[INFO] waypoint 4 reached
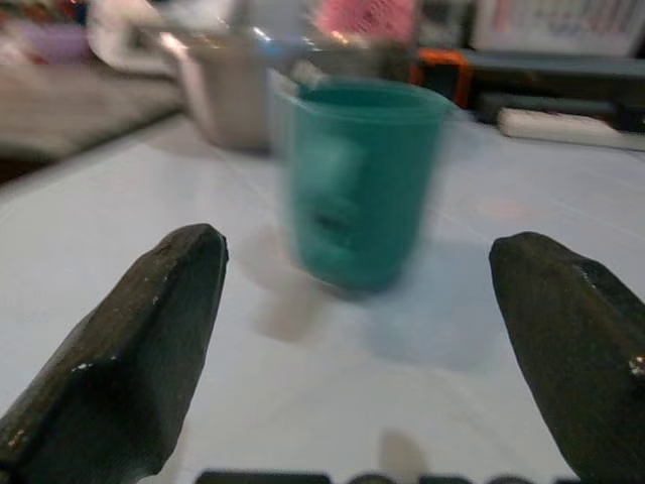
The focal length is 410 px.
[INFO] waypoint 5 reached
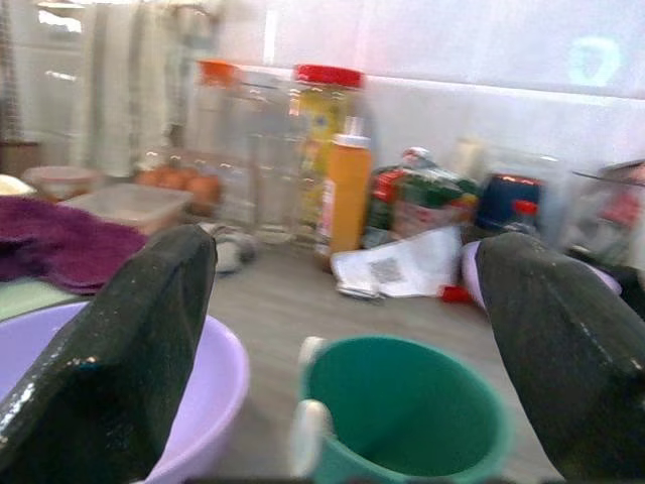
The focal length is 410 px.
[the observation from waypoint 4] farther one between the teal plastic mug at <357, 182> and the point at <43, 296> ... the point at <43, 296>
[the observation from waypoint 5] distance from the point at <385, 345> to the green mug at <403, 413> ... 0.041 meters
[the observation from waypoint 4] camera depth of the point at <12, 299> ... 0.201 meters
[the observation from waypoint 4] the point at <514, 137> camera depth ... 0.504 meters
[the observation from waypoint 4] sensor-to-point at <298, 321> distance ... 0.195 meters
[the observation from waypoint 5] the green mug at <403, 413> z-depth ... 0.217 meters
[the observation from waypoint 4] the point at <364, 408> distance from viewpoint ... 0.154 meters
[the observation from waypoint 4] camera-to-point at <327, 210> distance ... 0.179 meters
